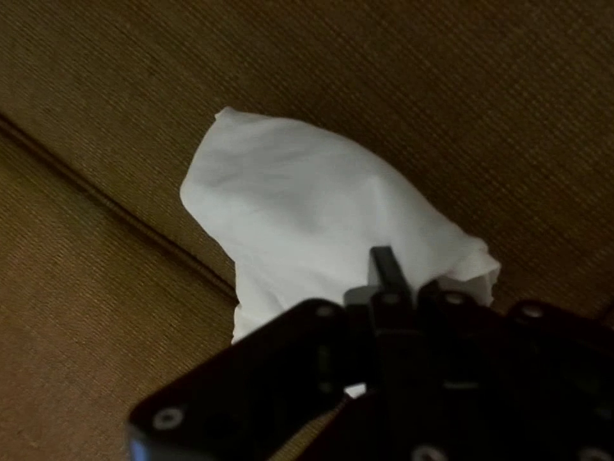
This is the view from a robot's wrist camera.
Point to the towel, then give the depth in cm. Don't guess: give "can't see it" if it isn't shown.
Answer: <292, 205>, 18.5 centimeters
